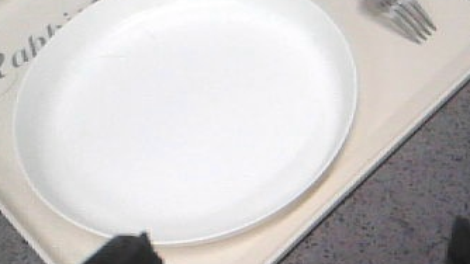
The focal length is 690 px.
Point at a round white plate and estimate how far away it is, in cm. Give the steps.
Pixel: (189, 106)
Edges: (16, 108), (353, 108)
Size in pixels = 353 - 16 = 337 px
Actual size ≈ 18.1 cm
Depth = focal length * actual size / size in pixels = 690 * 18.1 / 337 = 37.1 cm
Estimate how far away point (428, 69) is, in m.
0.393
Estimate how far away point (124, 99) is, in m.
0.391
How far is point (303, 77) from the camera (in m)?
0.389
